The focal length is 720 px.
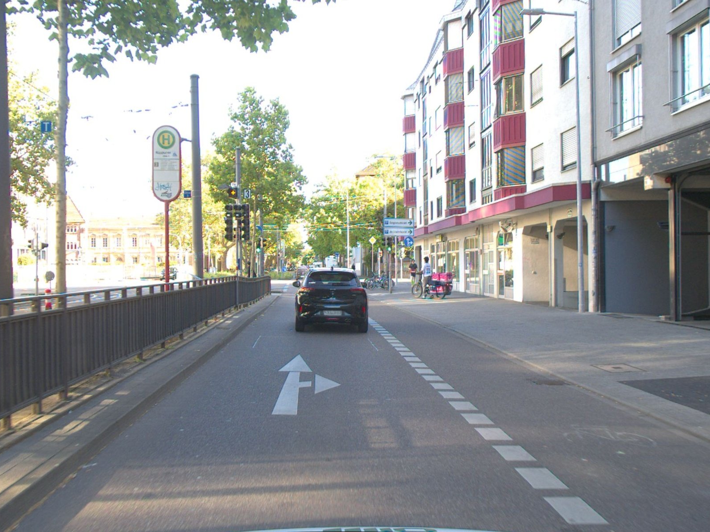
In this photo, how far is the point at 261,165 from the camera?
33.7 meters

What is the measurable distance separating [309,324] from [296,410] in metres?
8.76

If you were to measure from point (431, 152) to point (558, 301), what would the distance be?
2572 centimetres

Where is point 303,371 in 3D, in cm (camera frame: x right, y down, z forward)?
(-73, 144, 1022)

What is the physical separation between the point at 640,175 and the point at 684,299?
3.21 meters

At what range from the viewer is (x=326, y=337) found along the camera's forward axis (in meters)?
15.2

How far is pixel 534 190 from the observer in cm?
2441

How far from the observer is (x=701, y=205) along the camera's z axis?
724 inches

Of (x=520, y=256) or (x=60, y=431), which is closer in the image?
(x=60, y=431)

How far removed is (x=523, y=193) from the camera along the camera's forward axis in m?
25.6

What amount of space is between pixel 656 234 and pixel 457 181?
60.8 feet

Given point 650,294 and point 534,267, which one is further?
point 534,267

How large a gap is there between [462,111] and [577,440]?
34.2 meters

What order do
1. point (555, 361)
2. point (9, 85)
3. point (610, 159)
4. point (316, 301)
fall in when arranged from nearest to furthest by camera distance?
1. point (9, 85)
2. point (555, 361)
3. point (316, 301)
4. point (610, 159)

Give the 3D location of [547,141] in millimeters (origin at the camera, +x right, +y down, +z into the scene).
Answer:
(6933, -4288, 25943)

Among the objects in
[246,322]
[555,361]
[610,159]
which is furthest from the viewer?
[610,159]

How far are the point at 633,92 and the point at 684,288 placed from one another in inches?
204

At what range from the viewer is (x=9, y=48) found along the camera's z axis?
23.0ft

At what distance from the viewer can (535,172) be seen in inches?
1089

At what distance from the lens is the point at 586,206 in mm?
22506

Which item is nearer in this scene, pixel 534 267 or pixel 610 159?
pixel 610 159

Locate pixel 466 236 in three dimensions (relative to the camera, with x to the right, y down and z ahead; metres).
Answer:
(6.13, -1.54, 39.50)

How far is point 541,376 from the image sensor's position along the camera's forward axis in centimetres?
1045
